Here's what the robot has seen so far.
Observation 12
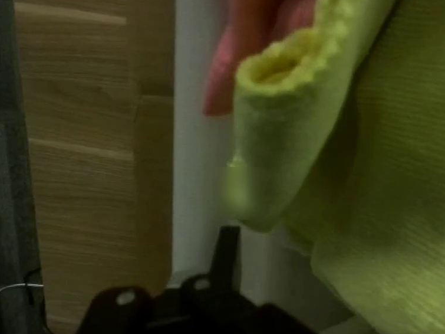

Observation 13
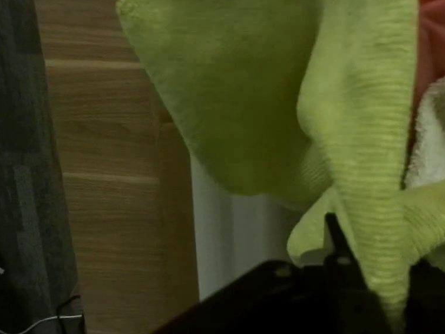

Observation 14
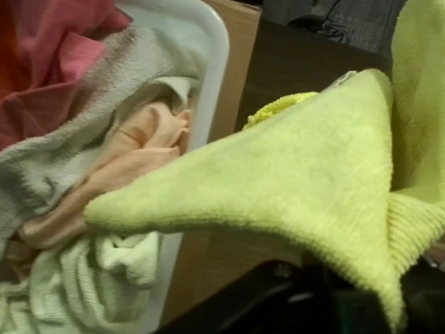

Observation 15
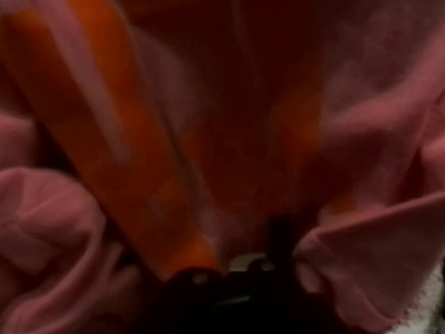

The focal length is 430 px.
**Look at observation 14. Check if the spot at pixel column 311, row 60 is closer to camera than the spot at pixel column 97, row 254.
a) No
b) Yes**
a

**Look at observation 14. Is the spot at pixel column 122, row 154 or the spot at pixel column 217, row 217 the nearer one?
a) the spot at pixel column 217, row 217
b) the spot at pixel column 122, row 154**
a

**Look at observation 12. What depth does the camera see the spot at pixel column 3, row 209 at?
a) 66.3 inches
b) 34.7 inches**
a

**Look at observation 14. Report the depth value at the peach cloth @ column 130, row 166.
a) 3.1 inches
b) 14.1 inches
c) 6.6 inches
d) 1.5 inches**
b

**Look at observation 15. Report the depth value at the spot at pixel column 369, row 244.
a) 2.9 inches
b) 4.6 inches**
b

